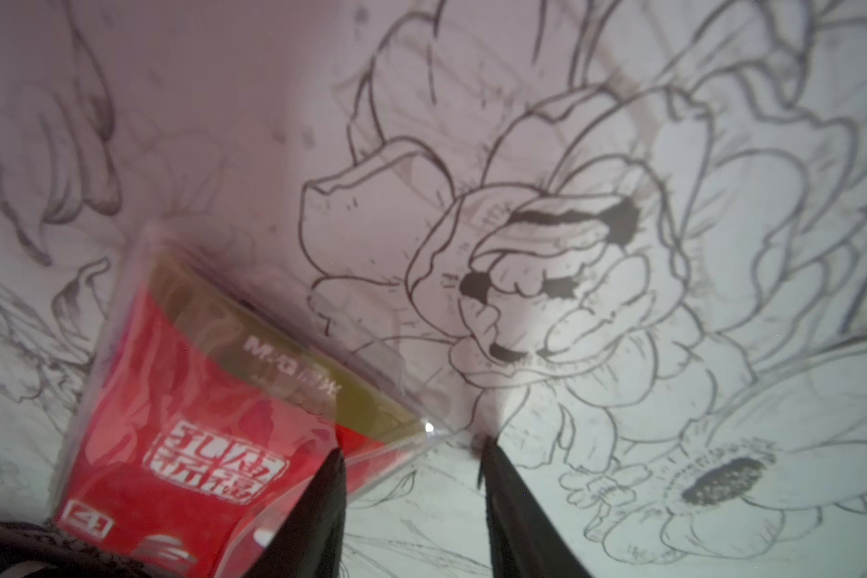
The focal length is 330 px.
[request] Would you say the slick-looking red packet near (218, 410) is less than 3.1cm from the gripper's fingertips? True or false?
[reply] false
